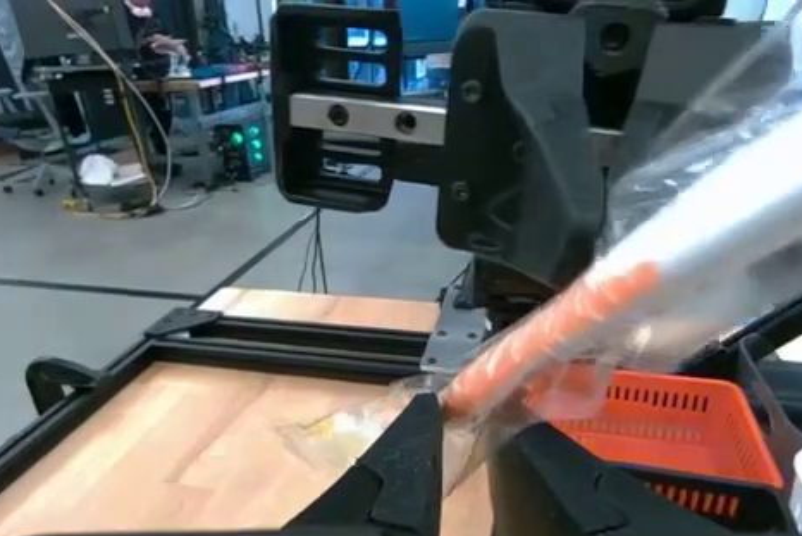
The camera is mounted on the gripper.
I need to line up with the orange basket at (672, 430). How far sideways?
19.1 cm to the right
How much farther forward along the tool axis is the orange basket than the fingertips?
about 27.2 cm
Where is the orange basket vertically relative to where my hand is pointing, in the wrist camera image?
17.1 cm down
